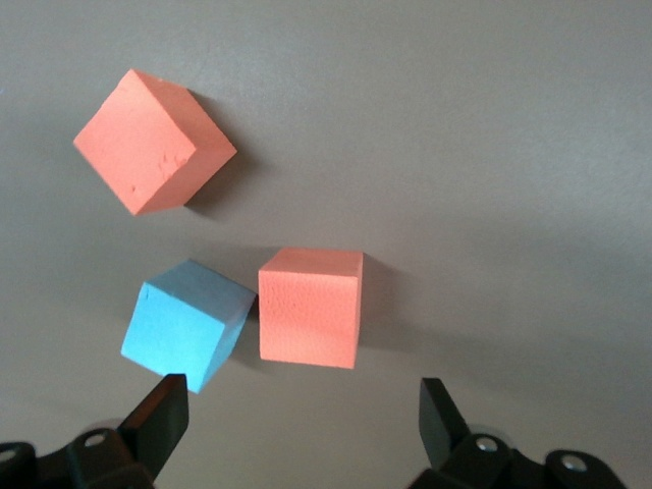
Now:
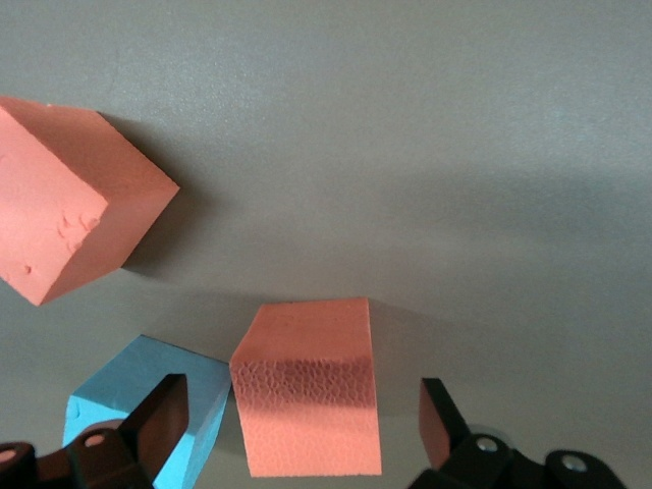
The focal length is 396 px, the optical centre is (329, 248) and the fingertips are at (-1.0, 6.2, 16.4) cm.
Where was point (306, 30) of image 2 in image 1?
[344, 49]
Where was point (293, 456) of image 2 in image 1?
[292, 347]
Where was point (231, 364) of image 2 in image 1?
[259, 274]
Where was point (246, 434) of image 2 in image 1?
[261, 325]
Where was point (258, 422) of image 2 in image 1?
[271, 317]
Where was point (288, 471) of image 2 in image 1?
[287, 357]
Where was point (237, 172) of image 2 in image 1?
[280, 145]
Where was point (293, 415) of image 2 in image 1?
[297, 315]
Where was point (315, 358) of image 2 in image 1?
[318, 277]
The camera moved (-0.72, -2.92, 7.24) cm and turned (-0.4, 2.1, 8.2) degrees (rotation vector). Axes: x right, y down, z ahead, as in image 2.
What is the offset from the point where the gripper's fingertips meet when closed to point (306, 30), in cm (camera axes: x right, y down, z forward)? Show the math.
In image 1: (344, 49)
Lens distortion: small
Without the rotation = (344, 49) rotated by (0.4, -2.1, -8.2) degrees = (301, 46)
Disparity in y = 46 - 30 = 16 px
Pixels from centre = 46 - 248 = -202 px
Depth = (focal length * move down - pixels from centre * move ahead) / disparity = (396 * (-2.92) - (-202) * 7.24) / 16 = (-1156.32 - (-1462.48)) / 16 = 306.16 / 16 = 19.1 cm
Right of the camera ≈ -1.1 cm
Down from the camera ≈ -10.7 cm
Offset = (right, down, depth) - fingertips = (-1.1, -10.7, 19.1) - (-1.0, 6.2, 16.4) = (-0.1, -16.9, 2.7) cm
Between the fingers? no
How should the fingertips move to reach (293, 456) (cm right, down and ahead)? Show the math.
In image 1: (292, 347)
Lens distortion: small
Without the rotation = (292, 347) rotated by (0.4, -2.1, -8.2) degrees = (292, 350)
Disparity in y = 350 - 456 = -106 px
Pixels from centre = 350 - 248 = 102 px
Depth = (focal length * move down - pixels from centre * move ahead) / disparity = (396 * (-2.92) - 102 * 7.24) / (-106) = (-1156.32 - 738.48) / (-106) = -1894.8 / (-106) = 17.9 cm
Right of the camera = (x - centre x) * depth / focal length = (293 - 329) * 17.9 / 396 = -1.6 cm
Down from the camera = (y - centre y) * depth / focal length = (456 - 248) * 17.9 / 396 = 9.4 cm
Offset = (right, down, depth) - fingertips = (-1.6, 9.4, 17.9) - (-1.0, 6.2, 16.4) = (-0.6, 3.2, 1.5) cm
Between the fingers? no
